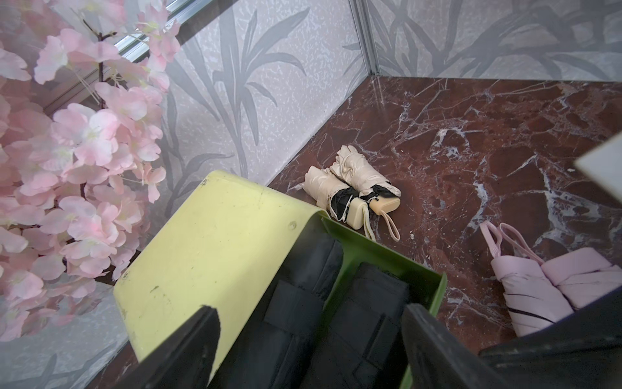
Input: Estimate the camera's range to the spot at pixel (189, 306). In metres, please. Tell me briefly.
Output: 0.191 meters.
Input: How far is the spot at pixel (111, 113) from me, looking through this camera? In metres, please. Tell me briefly.
Output: Looks like 0.183 meters.
Input: i need the depth for the spot at pixel (416, 106)
In metres, please. Tell me briefly.
Output: About 0.545 meters.
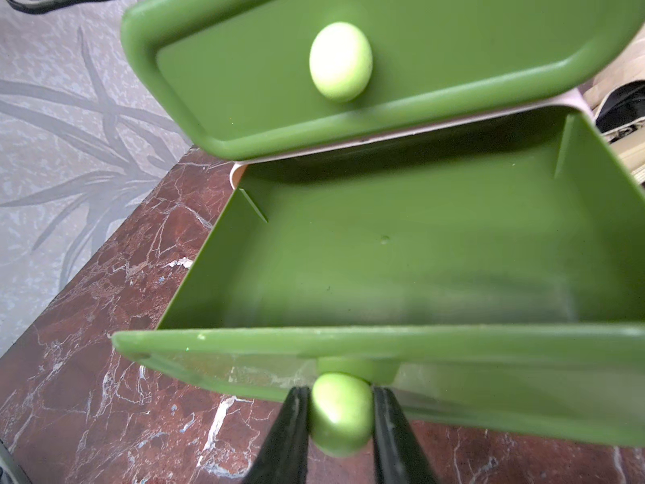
Input: Estimate the camera's range to the spot at pixel (294, 419). In metres, please. Tell me briefly.
Output: 0.072 meters.
Input: How far is the spot at pixel (354, 265) from me, looking through this camera? In metres, please. Tell me briefly.
Output: Looks like 0.152 meters.
Input: i need the depth for the spot at pixel (396, 268)
In metres, please. Tell me briefly.
Output: About 0.141 meters.
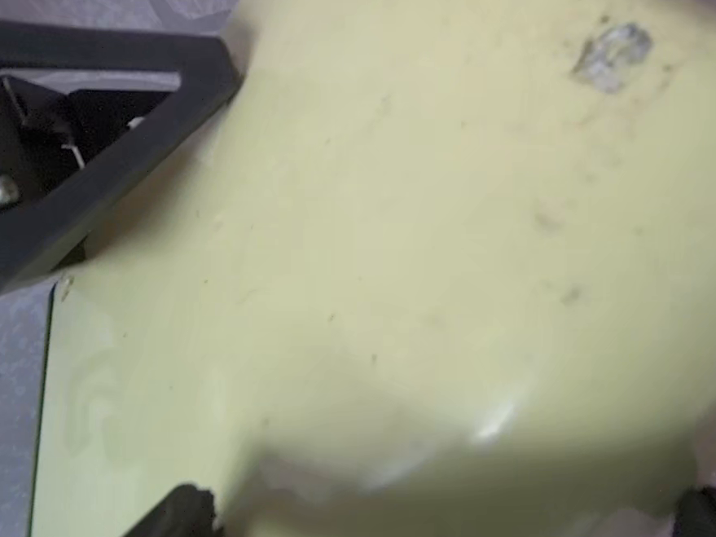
Input: Estimate the camera's range to the spot at pixel (376, 330). In metres, please. Tell me briefly.
Output: 0.097 meters.
Input: How far is the spot at pixel (586, 42) from me, looking through this camera? In metres, please. Tell me briefly.
Output: Looks like 0.076 meters.
Input: i need the depth for the spot at pixel (276, 184)
In metres, please. Tell me briefly.
Output: About 0.134 meters.
